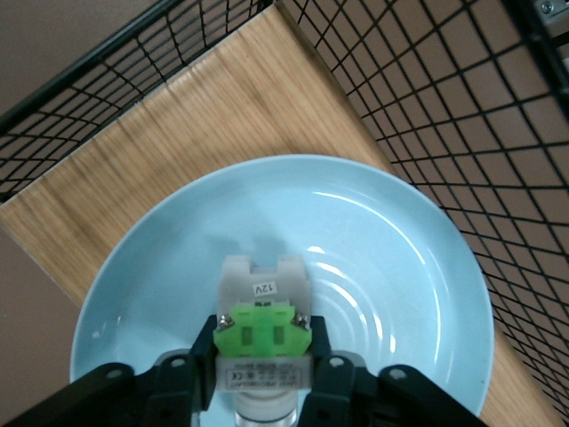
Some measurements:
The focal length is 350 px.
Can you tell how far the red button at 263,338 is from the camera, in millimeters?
approx. 130 millimeters
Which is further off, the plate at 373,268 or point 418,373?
the plate at 373,268
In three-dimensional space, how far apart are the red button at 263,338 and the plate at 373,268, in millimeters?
approx. 60 millimeters
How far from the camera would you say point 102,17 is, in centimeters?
approx. 27.7 centimeters
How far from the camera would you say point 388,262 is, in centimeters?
approx. 15.7 centimeters
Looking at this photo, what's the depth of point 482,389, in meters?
approx. 0.158 meters
